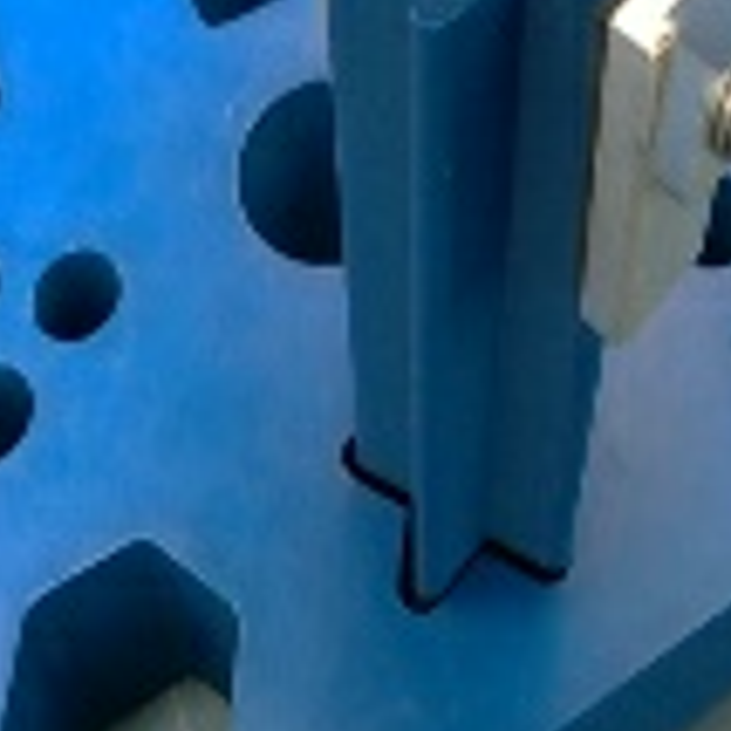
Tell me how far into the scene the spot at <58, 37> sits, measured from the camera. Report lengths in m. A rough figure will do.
The distance from the camera to the spot at <58, 37> is 0.26 metres.
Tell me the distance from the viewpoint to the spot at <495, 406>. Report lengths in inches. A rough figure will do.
Looking through the camera, the spot at <495, 406> is about 6 inches away.
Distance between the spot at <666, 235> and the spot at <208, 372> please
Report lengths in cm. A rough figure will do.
In the real scene, the spot at <666, 235> and the spot at <208, 372> are separated by 12 centimetres, point to point.
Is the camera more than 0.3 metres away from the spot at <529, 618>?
No
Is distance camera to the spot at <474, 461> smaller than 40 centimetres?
Yes
